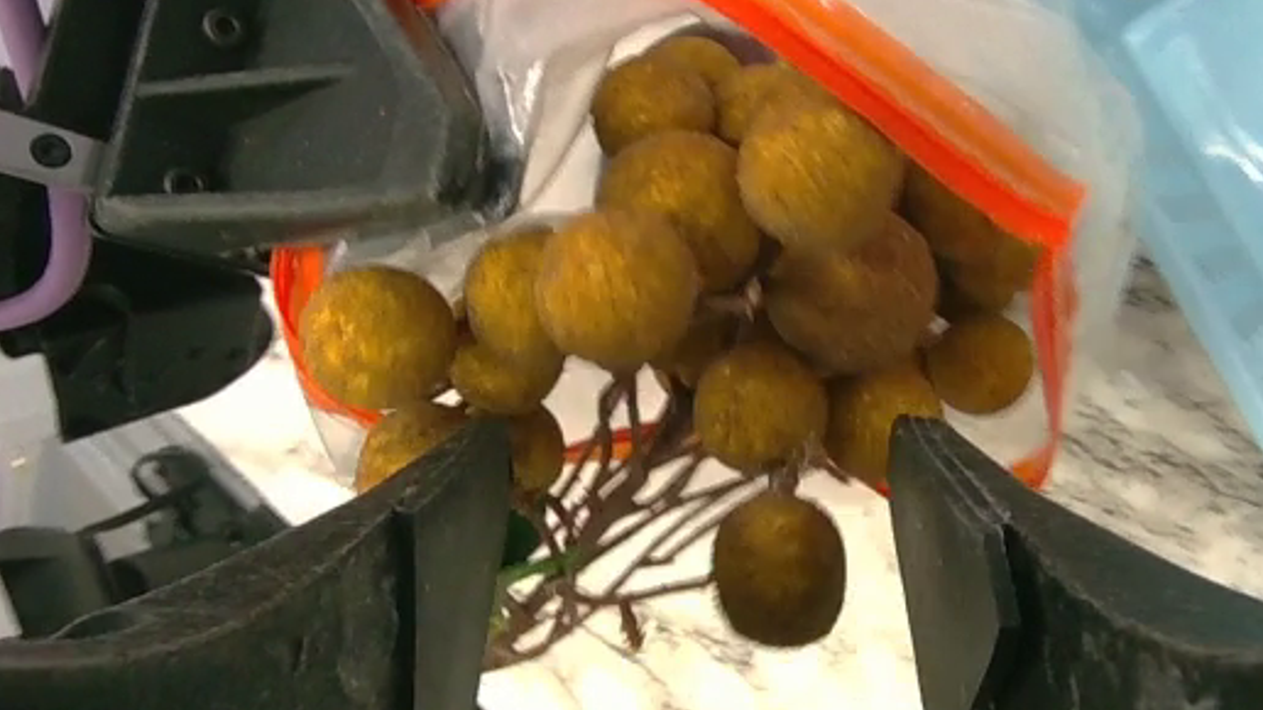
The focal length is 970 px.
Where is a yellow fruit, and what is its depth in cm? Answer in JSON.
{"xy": [779, 556], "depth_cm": 13.8}
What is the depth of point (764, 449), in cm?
13.8
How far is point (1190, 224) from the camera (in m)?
0.23
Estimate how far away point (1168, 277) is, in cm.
20.1
